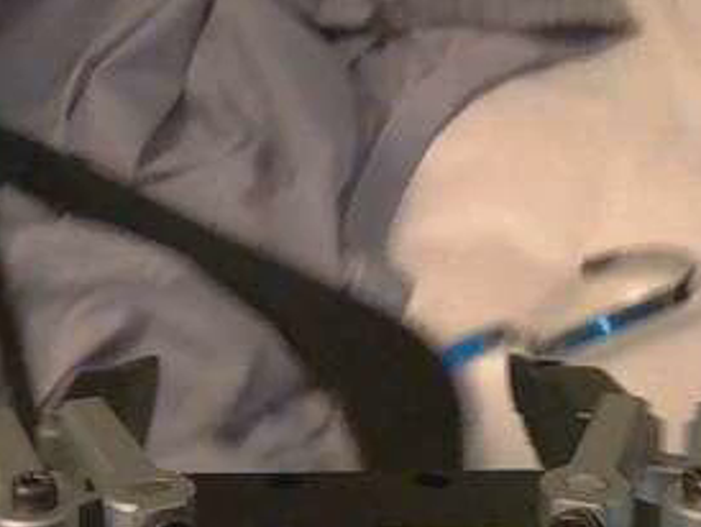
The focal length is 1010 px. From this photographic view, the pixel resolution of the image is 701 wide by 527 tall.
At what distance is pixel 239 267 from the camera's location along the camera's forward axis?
35.2 centimetres

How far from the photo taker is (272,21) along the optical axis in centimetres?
43.0

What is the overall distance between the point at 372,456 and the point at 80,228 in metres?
0.156

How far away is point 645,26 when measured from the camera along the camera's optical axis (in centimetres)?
46.9

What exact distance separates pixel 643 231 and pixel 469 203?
6.5 centimetres

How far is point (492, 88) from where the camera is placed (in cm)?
44.2

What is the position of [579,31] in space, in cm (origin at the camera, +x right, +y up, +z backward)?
(10.4, 10.6, -45.9)

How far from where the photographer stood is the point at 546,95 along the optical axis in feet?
1.434

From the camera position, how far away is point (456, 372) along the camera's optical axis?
34.1 centimetres

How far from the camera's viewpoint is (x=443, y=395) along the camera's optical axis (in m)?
0.327

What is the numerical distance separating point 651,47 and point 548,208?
11.9 centimetres

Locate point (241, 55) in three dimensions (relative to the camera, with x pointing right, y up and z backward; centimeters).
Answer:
(-4.7, 9.0, -42.6)

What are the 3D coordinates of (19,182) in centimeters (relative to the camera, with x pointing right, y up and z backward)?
(-14.0, 3.4, -41.8)

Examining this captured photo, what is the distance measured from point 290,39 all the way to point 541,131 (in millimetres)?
112

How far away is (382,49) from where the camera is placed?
0.460 meters

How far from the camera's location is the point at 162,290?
341 mm

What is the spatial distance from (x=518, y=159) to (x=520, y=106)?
0.034 meters
